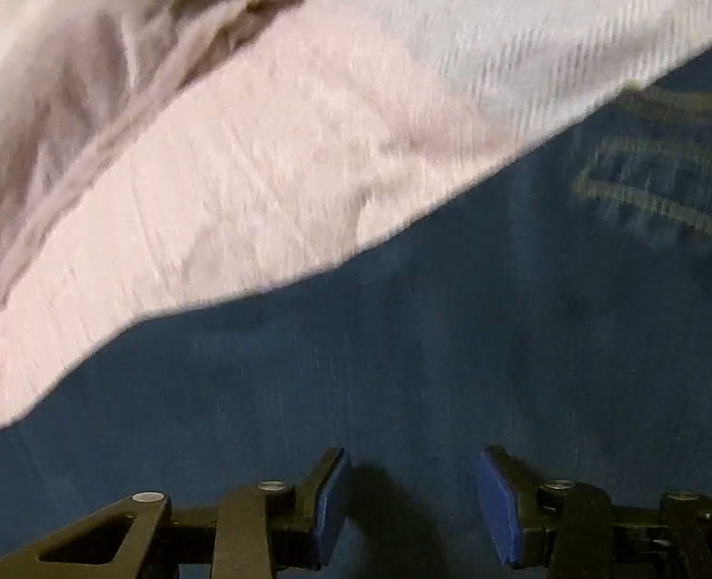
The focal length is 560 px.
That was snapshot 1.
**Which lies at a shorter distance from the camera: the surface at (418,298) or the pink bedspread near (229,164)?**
surface at (418,298)

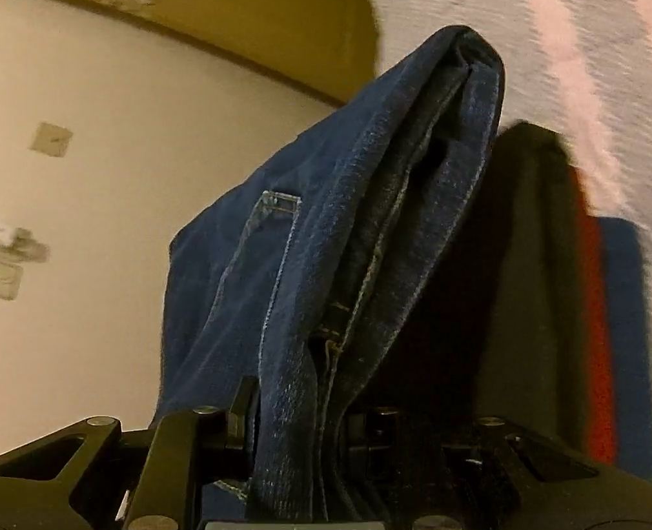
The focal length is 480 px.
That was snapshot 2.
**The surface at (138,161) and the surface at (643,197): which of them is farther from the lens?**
surface at (138,161)

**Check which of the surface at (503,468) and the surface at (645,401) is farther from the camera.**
surface at (645,401)

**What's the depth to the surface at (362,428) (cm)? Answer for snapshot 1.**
16.9

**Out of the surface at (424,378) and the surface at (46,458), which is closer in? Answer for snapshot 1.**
surface at (424,378)

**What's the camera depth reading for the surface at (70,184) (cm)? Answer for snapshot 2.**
103.4

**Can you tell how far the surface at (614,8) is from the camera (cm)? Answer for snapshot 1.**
18.2

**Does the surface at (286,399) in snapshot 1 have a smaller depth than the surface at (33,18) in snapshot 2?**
yep

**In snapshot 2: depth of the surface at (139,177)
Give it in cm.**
113.8

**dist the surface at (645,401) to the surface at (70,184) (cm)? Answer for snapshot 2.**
117.9

